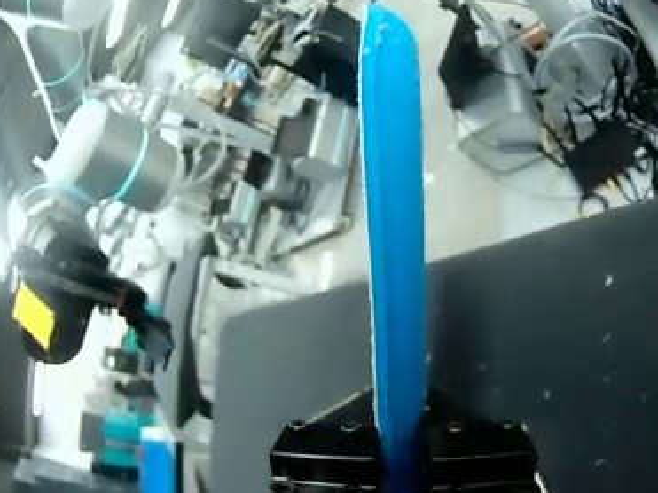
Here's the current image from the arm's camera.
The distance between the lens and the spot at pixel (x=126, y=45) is 3.91 meters.
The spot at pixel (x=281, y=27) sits 1.99 meters from the camera.
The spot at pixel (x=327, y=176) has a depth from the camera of 2.02 meters.
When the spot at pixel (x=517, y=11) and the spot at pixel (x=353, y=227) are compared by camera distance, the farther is the spot at pixel (x=353, y=227).
